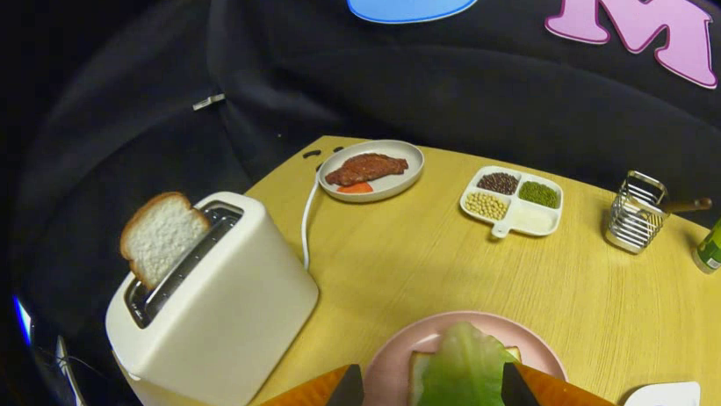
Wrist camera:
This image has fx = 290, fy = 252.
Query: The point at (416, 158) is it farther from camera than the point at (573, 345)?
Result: Yes.
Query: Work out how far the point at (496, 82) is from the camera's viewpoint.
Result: 476 millimeters.
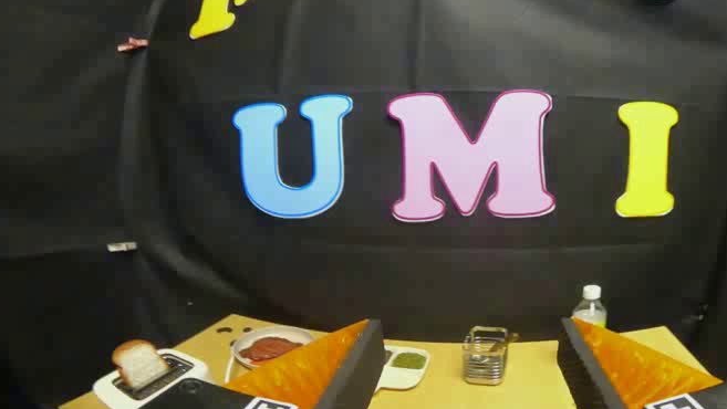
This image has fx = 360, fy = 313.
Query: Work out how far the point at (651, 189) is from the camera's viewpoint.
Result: 641 millimeters.
